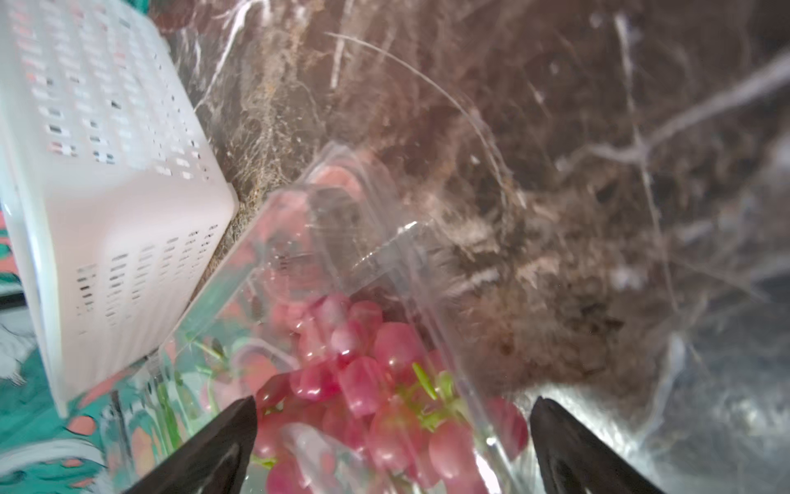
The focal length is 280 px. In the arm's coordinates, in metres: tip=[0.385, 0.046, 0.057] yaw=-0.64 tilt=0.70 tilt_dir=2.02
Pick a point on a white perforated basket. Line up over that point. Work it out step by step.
White perforated basket: pixel (107, 192)
Where the gripper would land: (448, 357)
Offset right in the picture ≈ -0.141 m
Offset up in the picture ≈ 0.069 m
Picture right, in the arm's axes = (cos(yaw), sin(yaw)) = (cos(-0.64), sin(-0.64)) = (0.802, -0.597)
Picture up, in the arm's axes = (-sin(yaw), cos(yaw)) = (0.597, 0.802)
Move = offset right × picture right + offset up × picture up = -0.141 × (0.802, -0.597) + 0.069 × (0.597, 0.802) = (-0.072, 0.140) m
New position = tip + move = (0.385, 0.046) + (-0.072, 0.140) = (0.313, 0.186) m
Distance to move = √((-0.072)² + 0.140²) = 0.157 m
Lined up before the move (within 0.02 m)? 0.157 ≥ 0.02, so no
